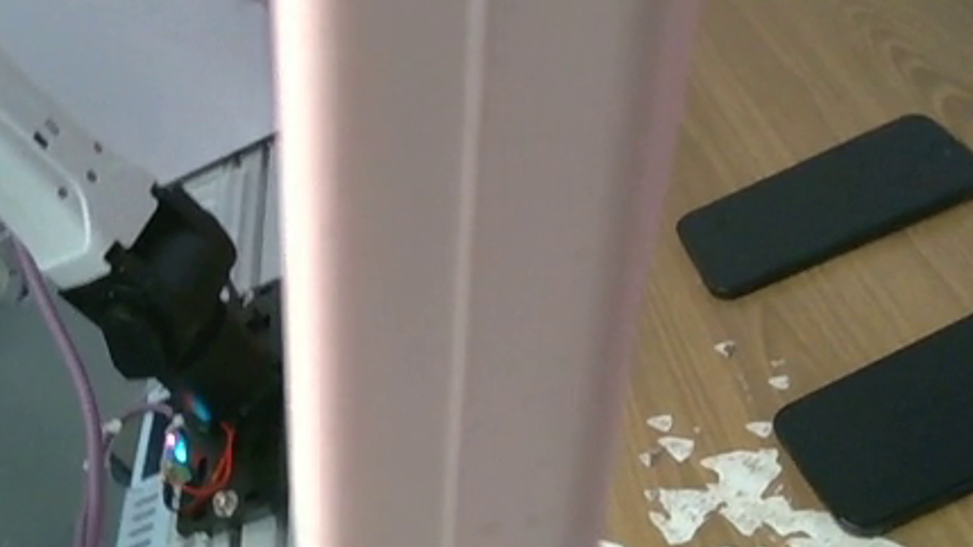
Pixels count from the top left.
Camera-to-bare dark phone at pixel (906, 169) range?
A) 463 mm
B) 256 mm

A

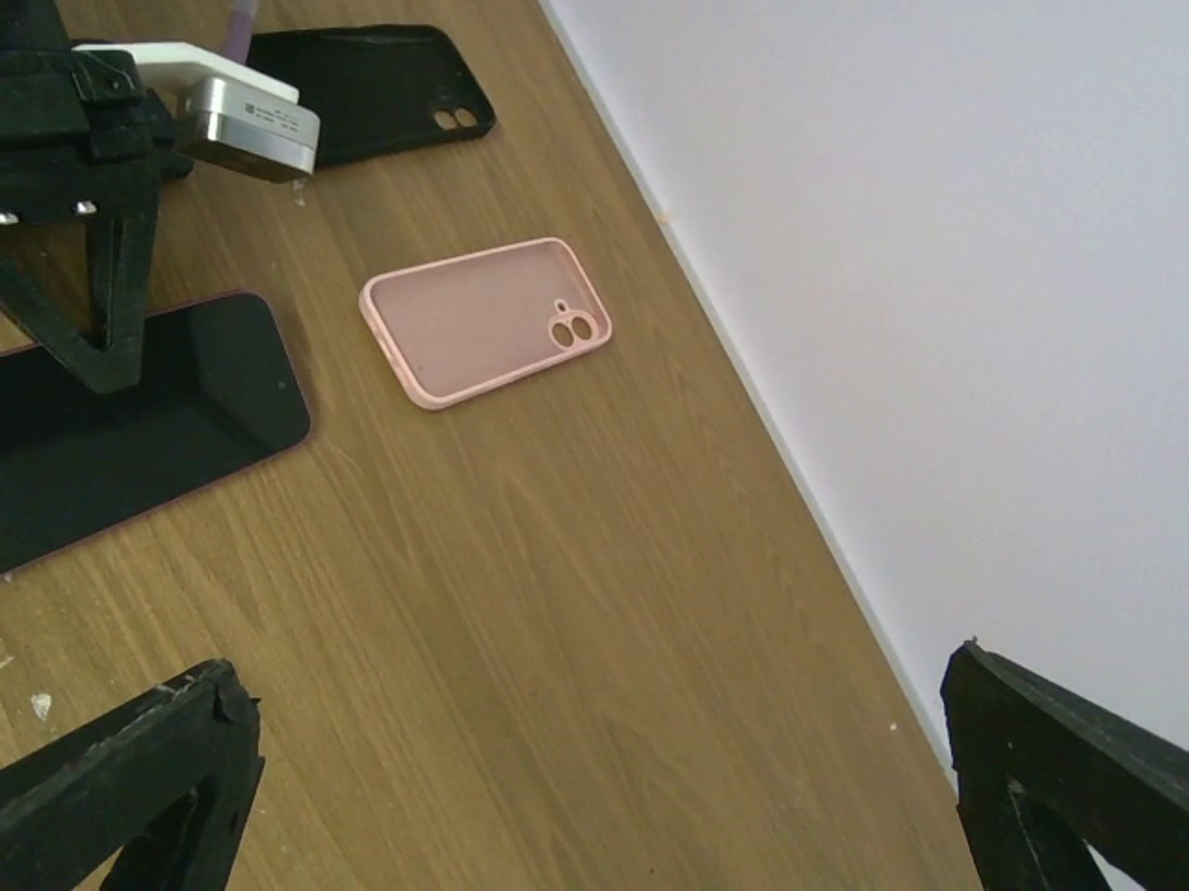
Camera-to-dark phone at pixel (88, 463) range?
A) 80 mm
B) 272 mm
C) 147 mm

B

